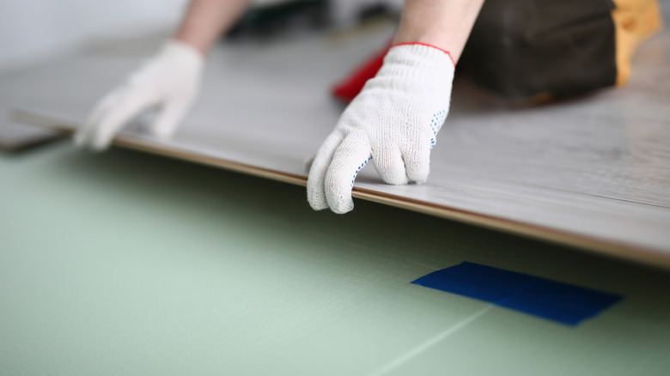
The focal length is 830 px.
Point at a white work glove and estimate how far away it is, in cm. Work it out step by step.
Pixel: (385, 127)
Opposite edges: (316, 209), (447, 53)
Size in pixels = √((447 - 316)² + (209 - 53)²) = 204 px
Actual size ≈ 19.7 cm
Distance = focal length × actual size / size in pixels = 830 × 19.7 / 204 = 80.2 cm
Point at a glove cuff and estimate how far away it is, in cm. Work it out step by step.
Pixel: (417, 63)
Opposite edges: (384, 61), (453, 66)
Size in pixels = √((453 - 384)² + (66 - 61)²) = 69 px
Actual size ≈ 6.9 cm
Distance = focal length × actual size / size in pixels = 830 × 6.9 / 69 = 83.0 cm
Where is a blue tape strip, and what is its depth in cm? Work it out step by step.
Pixel: (520, 293)
Opposite edges: (414, 281), (620, 300)
Size in pixels = √((620 - 414)² + (300 - 281)²) = 207 px
Actual size ≈ 19.0 cm
Distance = focal length × actual size / size in pixels = 830 × 19.0 / 207 = 76.2 cm
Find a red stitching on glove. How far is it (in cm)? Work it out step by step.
Pixel: (427, 45)
Opposite edges: (396, 43), (455, 62)
Size in pixels = √((455 - 396)² + (62 - 43)²) = 62 px
Actual size ≈ 6.2 cm
Distance = focal length × actual size / size in pixels = 830 × 6.2 / 62 = 83.0 cm
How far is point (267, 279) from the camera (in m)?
0.827
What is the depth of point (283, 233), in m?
0.911
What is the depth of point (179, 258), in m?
0.885
